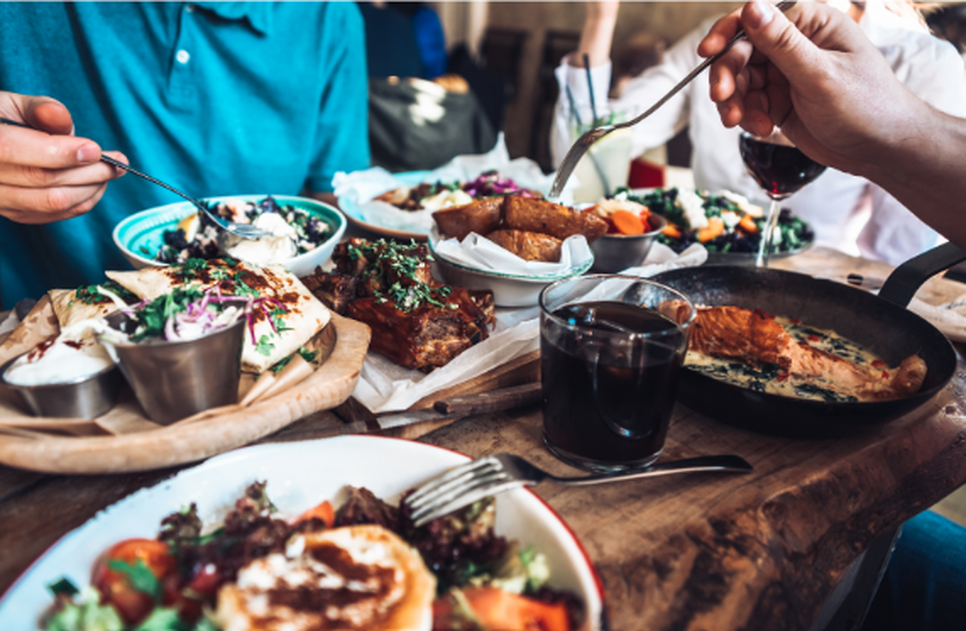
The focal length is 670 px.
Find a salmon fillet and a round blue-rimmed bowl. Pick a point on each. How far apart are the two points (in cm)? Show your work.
Salmon fillet: pixel (794, 354), depth ≈ 44.1 cm
Round blue-rimmed bowl: pixel (168, 217), depth ≈ 60.8 cm
Difference across the image ≈ 50.4 cm
Depth difference = 60.8 - 44.1 = 16.7 cm
Distance = √(difference across the image² + depth difference²) = √(50.4² + 16.7²) = 53.1 cm
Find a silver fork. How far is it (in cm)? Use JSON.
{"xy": [528, 474], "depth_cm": 32.2}
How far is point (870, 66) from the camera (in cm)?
47.8
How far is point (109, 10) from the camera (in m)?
0.739
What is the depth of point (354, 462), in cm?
33.5
